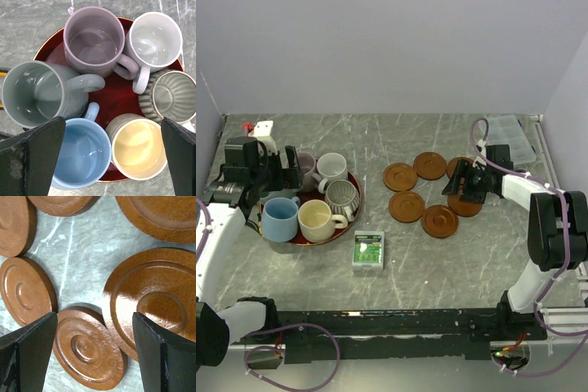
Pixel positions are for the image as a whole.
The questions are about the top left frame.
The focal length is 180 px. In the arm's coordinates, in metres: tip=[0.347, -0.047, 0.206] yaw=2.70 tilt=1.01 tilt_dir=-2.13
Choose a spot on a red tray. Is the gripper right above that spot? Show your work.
Red tray: pixel (112, 98)
Spot straight below the gripper: (97, 119)
Error right in the image: about 0.027 m
Error up in the image: about 0.041 m
Image right, in the arm's axes = (cos(yaw), sin(yaw)) = (cos(2.70), sin(2.70)) = (-0.904, 0.427)
Image up, in the arm's axes = (-sin(yaw), cos(yaw)) = (-0.427, -0.904)
Move = error right * image right + error up * image up = 0.027 * (-0.904, 0.427) + 0.041 * (-0.427, -0.904) = (-0.042, -0.026) m
Goal = tip + move = (0.347, -0.047) + (-0.042, -0.026) = (0.305, -0.073) m
Distance to move = sqrt((-0.042)^2 + (-0.026)^2) = 0.049 m
Lined up (within 0.02 m)? 0.049 >= 0.02, so no
